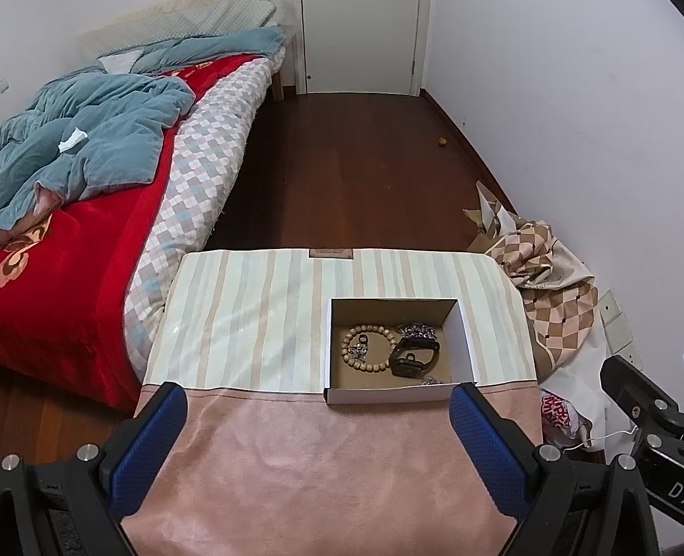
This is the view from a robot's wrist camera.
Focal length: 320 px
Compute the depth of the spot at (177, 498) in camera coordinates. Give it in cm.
28.5 cm

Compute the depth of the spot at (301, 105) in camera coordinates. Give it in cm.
193.1 cm

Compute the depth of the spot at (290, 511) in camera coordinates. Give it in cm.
29.7 cm

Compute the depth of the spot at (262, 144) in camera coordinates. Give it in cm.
159.1 cm

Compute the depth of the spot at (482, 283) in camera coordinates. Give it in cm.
50.8 cm

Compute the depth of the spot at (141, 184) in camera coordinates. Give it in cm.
57.5 cm

